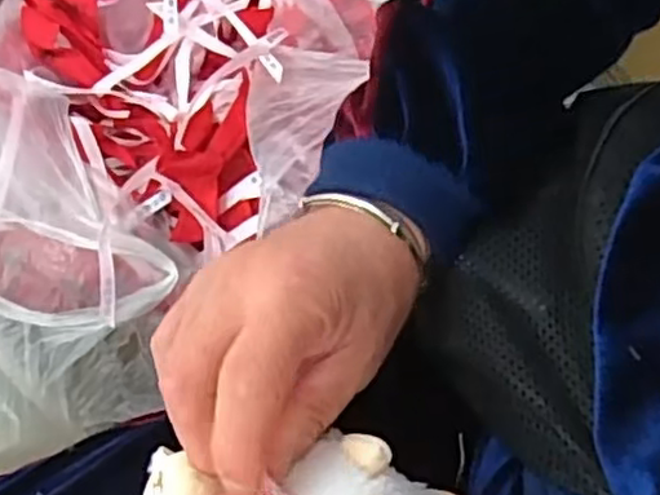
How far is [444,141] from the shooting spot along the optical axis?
343 mm

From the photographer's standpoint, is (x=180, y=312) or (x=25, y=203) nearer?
(x=180, y=312)

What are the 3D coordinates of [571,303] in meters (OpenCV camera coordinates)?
(0.098, 0.023, 0.347)

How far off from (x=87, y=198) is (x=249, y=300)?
0.987 ft

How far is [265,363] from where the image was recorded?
266mm

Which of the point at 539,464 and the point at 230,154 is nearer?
the point at 539,464

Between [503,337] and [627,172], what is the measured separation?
8.3cm

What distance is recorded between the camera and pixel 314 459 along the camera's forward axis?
0.987 ft

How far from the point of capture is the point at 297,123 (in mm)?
528

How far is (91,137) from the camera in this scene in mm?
585

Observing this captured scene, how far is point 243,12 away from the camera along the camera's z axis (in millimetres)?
599

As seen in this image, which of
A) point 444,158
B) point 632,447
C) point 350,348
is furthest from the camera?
point 444,158

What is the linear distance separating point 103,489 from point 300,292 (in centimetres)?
12.1

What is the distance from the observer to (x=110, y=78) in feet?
1.943

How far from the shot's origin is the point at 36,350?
1.760 feet

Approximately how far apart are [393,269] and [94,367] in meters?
0.307

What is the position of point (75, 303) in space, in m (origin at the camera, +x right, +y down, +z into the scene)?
(-0.177, 0.039, 0.550)

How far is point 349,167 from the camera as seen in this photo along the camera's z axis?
0.357 m

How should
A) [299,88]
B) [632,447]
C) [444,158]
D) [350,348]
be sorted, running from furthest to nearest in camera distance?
1. [299,88]
2. [444,158]
3. [350,348]
4. [632,447]

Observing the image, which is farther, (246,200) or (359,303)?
(246,200)

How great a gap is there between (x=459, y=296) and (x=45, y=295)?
31.9cm

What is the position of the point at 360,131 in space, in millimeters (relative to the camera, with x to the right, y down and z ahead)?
(13, -50, 354)

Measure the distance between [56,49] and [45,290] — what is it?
7.13 inches
